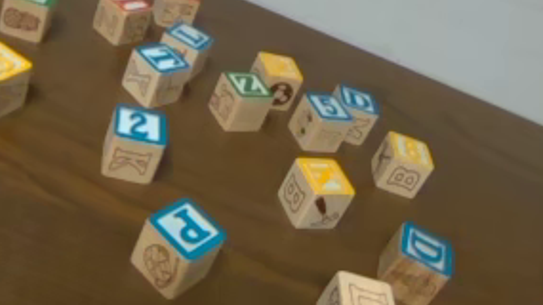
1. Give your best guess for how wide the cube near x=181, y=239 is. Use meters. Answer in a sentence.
I'd say 0.042 meters.
